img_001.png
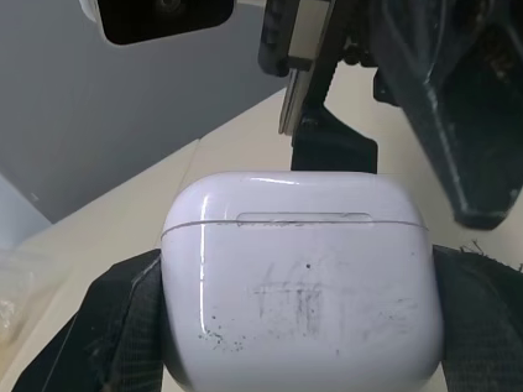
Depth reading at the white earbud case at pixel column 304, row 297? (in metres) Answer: 0.081 metres
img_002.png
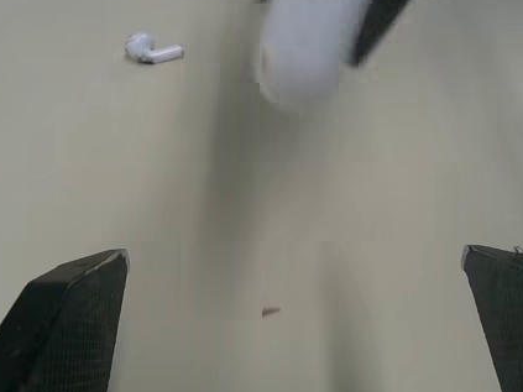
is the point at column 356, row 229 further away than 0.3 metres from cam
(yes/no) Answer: no
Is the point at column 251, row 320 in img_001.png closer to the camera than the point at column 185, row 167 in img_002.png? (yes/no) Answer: yes
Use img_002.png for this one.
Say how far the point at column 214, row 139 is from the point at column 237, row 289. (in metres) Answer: 0.083 metres
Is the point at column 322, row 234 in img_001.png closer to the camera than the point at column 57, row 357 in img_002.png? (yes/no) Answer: no
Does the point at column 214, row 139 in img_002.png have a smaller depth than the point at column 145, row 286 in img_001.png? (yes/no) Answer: no
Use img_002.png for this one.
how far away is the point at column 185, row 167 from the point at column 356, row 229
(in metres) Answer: 0.081 metres
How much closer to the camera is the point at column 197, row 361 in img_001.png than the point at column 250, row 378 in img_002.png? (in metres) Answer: 0.078 metres
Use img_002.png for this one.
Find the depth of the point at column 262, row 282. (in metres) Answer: 0.182 metres
